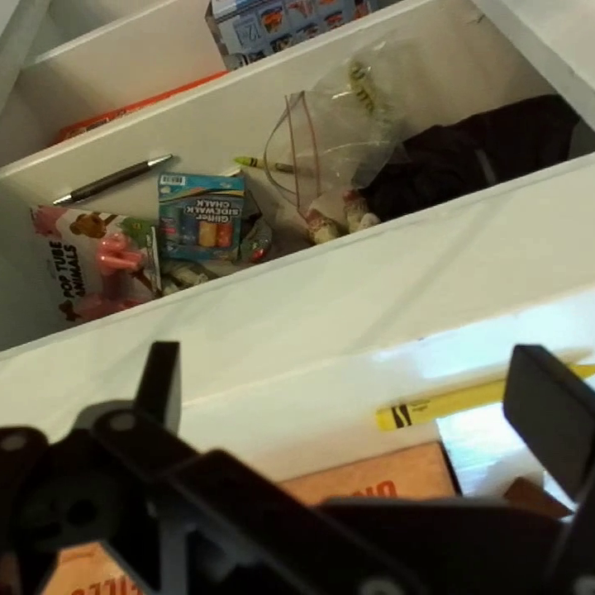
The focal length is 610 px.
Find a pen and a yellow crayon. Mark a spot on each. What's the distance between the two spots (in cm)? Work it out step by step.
Pen: at (88, 191), depth ≈ 62.4 cm
Yellow crayon: at (418, 411), depth ≈ 25.4 cm
Gap in the image plane ≈ 27.4 cm
Depth gap = 62.4 − 25.4 = 37.0 cm
Total distance = √(gap in the image plane² + depth gap²) = √(27.4² + 37.0²) = 46.0 cm
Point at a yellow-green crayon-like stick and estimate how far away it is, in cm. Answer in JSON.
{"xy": [249, 162], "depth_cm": 61.4}
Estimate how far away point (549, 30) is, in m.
0.377
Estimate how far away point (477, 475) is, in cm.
31.2
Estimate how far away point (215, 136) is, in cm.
59.5
